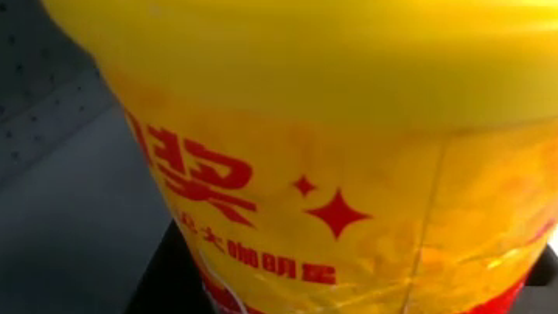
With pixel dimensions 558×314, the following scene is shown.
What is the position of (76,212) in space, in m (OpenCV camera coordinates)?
(-0.150, 0.041, 0.386)

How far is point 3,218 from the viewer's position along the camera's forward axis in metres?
0.370

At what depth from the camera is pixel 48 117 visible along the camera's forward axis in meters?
0.411

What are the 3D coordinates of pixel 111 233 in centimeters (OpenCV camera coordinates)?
(-12.2, 5.6, 37.9)

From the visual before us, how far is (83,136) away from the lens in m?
0.441

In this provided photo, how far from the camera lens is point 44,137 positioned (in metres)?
0.412

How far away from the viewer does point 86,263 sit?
35.9 cm

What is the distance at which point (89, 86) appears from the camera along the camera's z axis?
17.33 inches

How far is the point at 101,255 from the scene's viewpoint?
1.198 ft

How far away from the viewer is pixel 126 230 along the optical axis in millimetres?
384

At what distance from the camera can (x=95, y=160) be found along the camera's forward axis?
0.424 meters
